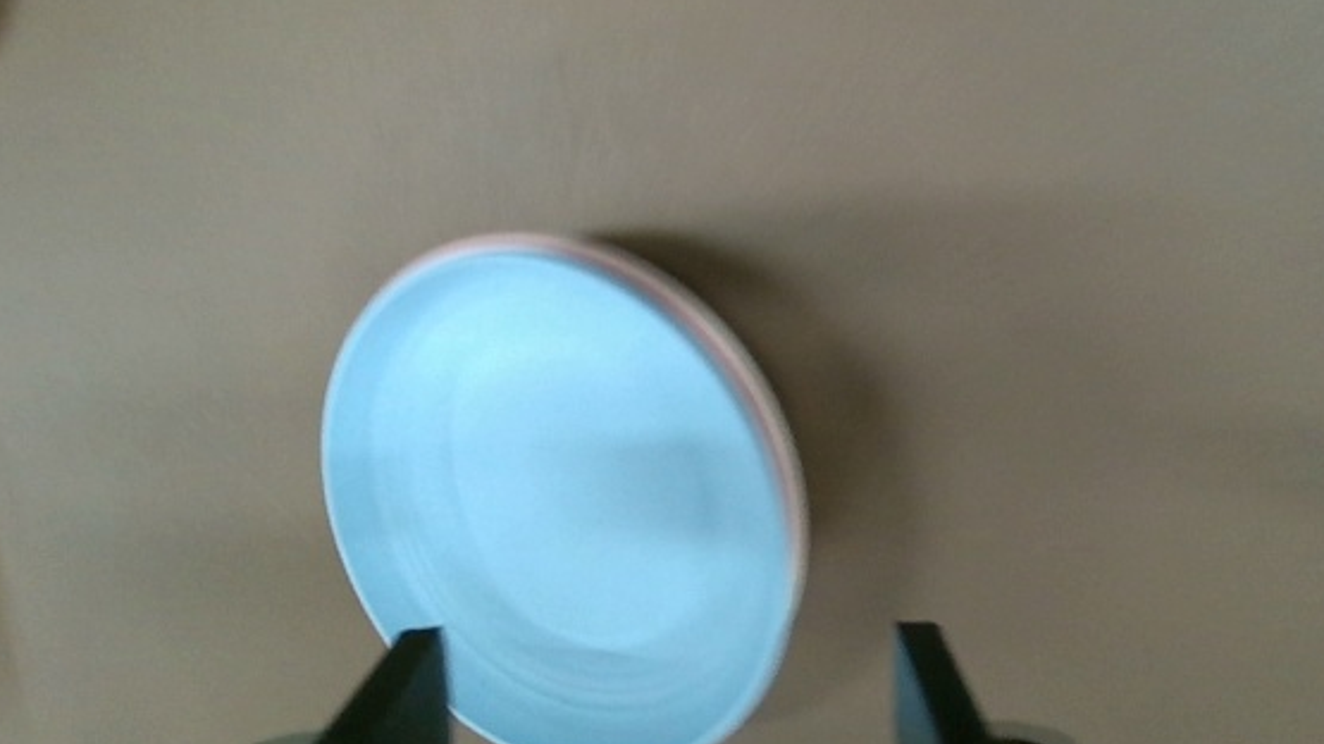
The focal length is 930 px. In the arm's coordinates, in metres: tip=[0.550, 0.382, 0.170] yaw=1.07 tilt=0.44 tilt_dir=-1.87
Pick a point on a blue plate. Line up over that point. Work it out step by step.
Blue plate: at (564, 470)
Going straight down, the gripper lands at: (896, 407)
Error right in the picture ~ -0.114 m
Error up in the picture ~ -0.028 m
Picture right, in the arm's axes = (cos(yaw), sin(yaw)) = (cos(1.07), sin(1.07)) = (0.480, 0.877)
Picture up, in the arm's axes = (-sin(yaw), cos(yaw)) = (-0.877, 0.480)
Move = error right * picture right + error up * picture up = -0.114 * (0.480, 0.877) + (-0.028) * (-0.877, 0.480) = (-0.030, -0.113) m
New position = tip + move = (0.550, 0.382) + (-0.030, -0.113) = (0.520, 0.269) m
Length of the move = sqrt((-0.030)**2 + (-0.113)**2) = 0.117 m
Already lined up (within 0.02 m)? 0.117 >= 0.02, so no
